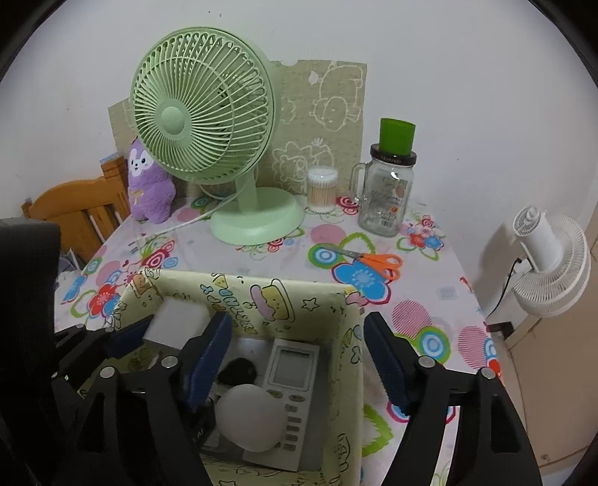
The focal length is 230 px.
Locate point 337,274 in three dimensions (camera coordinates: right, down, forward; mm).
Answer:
(54, 25, 307)

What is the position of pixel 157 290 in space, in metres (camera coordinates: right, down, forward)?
(-0.135, 0.033, 0.192)

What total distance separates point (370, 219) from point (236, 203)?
238mm

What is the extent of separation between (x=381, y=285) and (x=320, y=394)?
168 mm

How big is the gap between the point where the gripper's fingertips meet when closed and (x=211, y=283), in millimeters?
86

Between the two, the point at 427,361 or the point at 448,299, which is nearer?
the point at 427,361

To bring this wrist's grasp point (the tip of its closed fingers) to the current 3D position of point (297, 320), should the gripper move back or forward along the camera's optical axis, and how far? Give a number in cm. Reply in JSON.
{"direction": "forward", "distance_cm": 6.0}

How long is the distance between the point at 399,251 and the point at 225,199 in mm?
333

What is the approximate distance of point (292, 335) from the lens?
0.20 meters

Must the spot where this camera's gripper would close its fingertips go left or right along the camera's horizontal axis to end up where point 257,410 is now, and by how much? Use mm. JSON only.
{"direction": "left", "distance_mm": 28}

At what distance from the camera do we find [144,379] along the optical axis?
0.06 metres

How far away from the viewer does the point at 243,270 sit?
31.8 cm

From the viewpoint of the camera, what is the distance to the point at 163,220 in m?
0.42

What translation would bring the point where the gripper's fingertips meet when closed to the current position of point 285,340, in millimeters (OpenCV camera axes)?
(-12, 43, 79)

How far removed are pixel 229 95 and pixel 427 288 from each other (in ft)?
1.09

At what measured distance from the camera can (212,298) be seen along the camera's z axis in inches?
7.26

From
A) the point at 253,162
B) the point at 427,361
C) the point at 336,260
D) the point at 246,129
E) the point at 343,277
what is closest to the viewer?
the point at 427,361

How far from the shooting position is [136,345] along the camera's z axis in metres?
0.13

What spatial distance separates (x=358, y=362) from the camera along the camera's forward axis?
0.12 meters

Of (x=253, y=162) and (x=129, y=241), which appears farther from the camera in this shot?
(x=129, y=241)

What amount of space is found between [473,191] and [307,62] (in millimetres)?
470

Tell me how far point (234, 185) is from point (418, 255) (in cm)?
39.3

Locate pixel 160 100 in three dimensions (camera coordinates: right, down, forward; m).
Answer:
(-0.154, -0.175, 0.179)

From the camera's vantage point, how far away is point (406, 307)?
260 millimetres

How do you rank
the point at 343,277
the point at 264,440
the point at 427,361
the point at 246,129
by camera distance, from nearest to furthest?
the point at 427,361 < the point at 264,440 < the point at 246,129 < the point at 343,277

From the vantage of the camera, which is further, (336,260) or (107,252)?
(107,252)

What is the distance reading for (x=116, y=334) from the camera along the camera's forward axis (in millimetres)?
113
